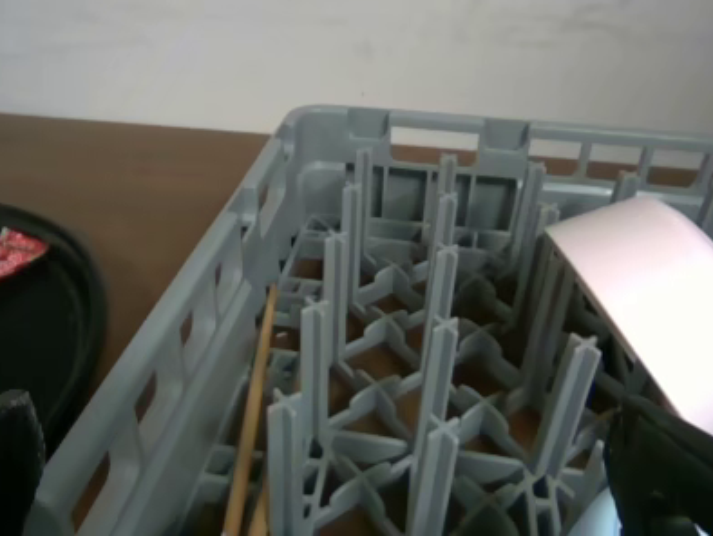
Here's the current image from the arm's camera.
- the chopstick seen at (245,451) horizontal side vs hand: left
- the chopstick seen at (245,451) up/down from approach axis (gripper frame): down by 0.141 m
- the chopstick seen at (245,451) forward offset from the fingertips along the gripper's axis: 0.125 m
